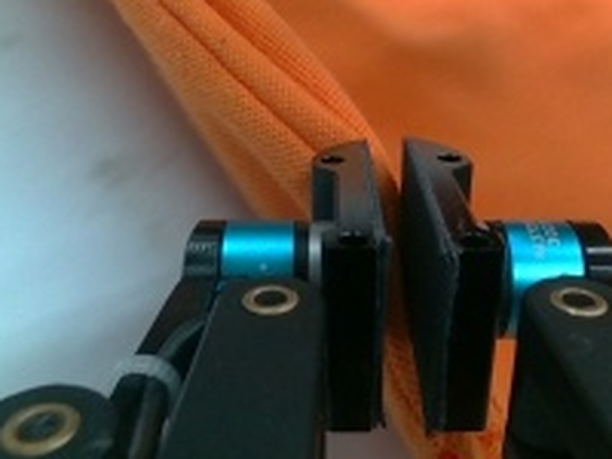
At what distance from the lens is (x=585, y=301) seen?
7.4 centimetres

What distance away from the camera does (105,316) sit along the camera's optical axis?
133mm

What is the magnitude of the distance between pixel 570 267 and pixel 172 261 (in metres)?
0.087

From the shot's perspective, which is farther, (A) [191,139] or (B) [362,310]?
(A) [191,139]

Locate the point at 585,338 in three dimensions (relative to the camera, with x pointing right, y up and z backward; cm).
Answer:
(2.8, -1.1, -6.6)

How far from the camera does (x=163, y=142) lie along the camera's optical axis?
16.0 centimetres

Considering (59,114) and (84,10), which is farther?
(84,10)

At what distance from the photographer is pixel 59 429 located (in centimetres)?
5.9

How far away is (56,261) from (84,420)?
8.4 cm

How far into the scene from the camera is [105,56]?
0.169 meters

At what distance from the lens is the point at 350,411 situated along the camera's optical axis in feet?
0.292

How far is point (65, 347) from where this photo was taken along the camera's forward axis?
0.420 feet

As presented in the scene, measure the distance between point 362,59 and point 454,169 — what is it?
0.322 feet

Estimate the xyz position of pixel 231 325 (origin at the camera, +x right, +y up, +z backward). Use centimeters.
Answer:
(-0.8, -1.0, -6.9)

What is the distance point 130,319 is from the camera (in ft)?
0.440

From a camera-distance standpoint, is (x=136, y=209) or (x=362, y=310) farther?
(x=136, y=209)

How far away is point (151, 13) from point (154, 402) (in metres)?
0.079

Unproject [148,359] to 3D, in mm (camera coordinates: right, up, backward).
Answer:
(-17, -14, -72)

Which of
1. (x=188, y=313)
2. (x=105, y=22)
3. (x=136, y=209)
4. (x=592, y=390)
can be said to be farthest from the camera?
(x=105, y=22)

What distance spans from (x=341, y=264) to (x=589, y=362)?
3.0 centimetres

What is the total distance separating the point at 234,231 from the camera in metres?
0.088

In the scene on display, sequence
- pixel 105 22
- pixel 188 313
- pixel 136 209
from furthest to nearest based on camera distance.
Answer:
pixel 105 22 > pixel 136 209 > pixel 188 313
